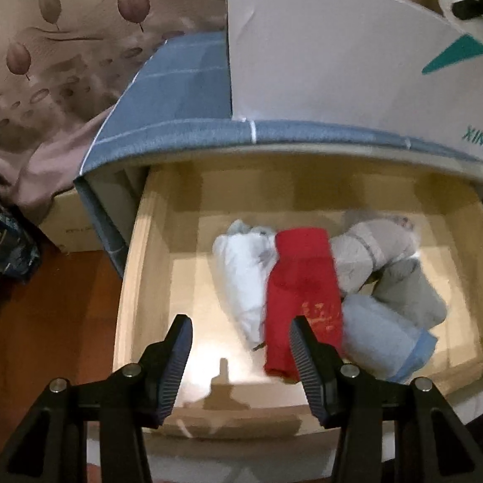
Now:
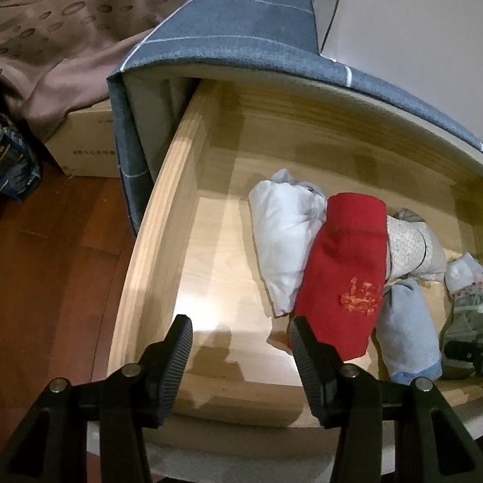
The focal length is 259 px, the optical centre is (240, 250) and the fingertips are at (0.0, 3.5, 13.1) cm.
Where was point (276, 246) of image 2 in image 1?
[238, 289]
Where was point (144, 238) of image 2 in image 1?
[125, 303]
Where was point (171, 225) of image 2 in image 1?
[146, 288]
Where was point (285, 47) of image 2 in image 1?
[199, 123]
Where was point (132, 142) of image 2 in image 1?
[106, 224]
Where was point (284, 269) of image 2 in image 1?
[248, 307]
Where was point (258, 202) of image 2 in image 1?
[219, 255]
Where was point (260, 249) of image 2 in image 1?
[228, 294]
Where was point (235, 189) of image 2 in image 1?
[202, 246]
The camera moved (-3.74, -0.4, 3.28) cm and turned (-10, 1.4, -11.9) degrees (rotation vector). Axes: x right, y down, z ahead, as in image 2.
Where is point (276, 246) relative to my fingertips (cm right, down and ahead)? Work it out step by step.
Same point in image 1: (238, 289)
Lens distortion: small
With the camera's turn undone = (238, 289) rotated by (10, -1.4, 11.9) degrees = (228, 242)
Disparity in x = 228 − 276 = -48 px
Pixels from centre = 228 − 240 = -12 px
Depth = (focal length × move right − pixels from centre × move ahead) / disparity = (259 × (-3.74) − (-12) × 3.28) / (-48) = (-968.66 − (-39.36)) / (-48) = -929.3 / (-48) = 19.4 cm
Right of the camera = (x − centre x) × depth / focal length = (276 − 240) × 19.4 / 259 = 2.7 cm
Down from the camera = (y − centre y) × depth / focal length = (246 − 250) × 19.4 / 259 = -0.3 cm
Offset = (right, down, depth) − fingertips = (2.7, -0.3, 19.4) − (0.0, 3.5, 13.1) = (2.7, -3.8, 6.3) cm
Between the fingers? no
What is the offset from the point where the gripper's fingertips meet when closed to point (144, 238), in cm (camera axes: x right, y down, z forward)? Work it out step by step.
Same point in image 1: (125, 303)
Lens distortion: too large to triangulate
Depth by eye ≈ 14.4 cm
Right of the camera ≈ -5.6 cm
Down from the camera ≈ -0.7 cm
Offset = (right, down, depth) − fingertips = (-5.6, -0.7, 14.4) − (0.0, 3.5, 13.1) = (-5.6, -4.2, 1.3) cm
Between the fingers? no
